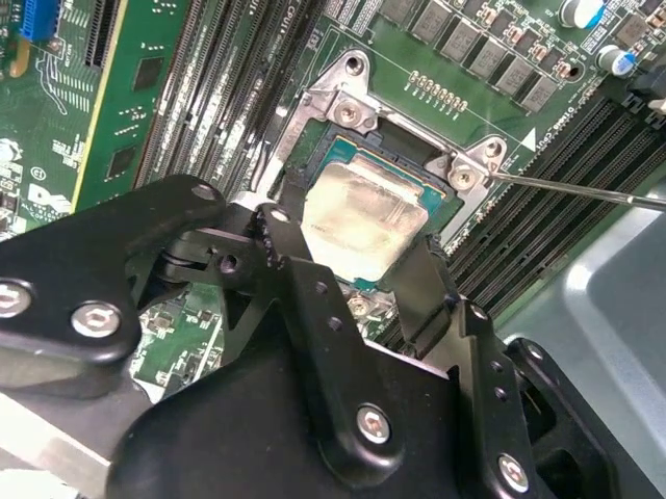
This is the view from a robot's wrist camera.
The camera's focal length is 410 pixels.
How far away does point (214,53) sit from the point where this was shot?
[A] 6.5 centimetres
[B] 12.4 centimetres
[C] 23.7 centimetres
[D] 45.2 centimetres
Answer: [B]
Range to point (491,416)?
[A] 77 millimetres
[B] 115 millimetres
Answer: [A]
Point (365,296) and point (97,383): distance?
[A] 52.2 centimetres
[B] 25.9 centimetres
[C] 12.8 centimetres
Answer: [C]
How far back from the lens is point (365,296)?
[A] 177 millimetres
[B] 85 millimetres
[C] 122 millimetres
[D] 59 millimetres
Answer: [A]
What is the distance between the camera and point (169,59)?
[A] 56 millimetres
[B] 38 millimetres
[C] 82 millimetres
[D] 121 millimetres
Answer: [D]
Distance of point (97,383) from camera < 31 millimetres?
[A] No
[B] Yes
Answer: [A]
